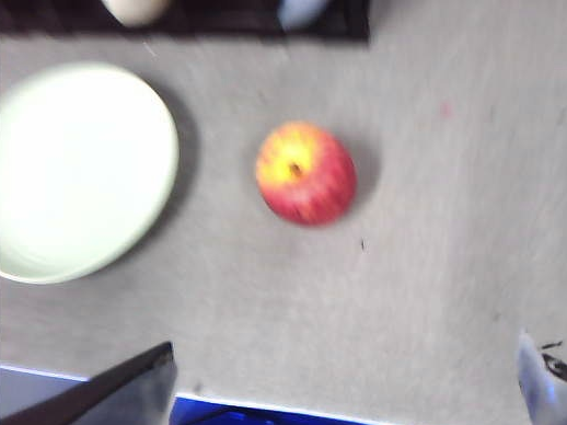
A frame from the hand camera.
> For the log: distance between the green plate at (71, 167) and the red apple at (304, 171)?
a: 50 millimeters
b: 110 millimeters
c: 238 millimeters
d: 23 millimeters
c
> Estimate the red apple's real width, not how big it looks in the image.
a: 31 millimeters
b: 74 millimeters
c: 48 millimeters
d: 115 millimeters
b
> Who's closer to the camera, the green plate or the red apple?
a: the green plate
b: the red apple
b
